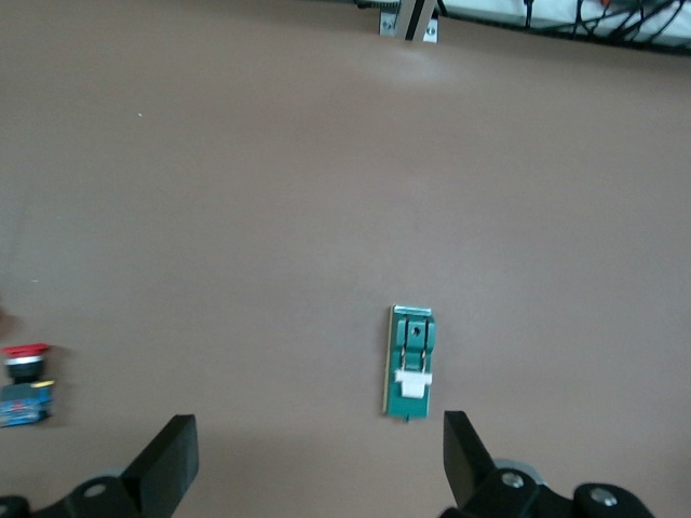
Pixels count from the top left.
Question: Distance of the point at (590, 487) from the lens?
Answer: Around 10.0cm.

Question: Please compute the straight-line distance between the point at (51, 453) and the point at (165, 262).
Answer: Roughly 22.5cm.

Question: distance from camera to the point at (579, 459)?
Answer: Approximately 47.2cm.

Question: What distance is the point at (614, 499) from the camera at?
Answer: Approximately 9.3cm.

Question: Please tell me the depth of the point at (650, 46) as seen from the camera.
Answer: Maybe 59.7cm.

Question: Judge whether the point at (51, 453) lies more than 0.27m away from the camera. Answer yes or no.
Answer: yes

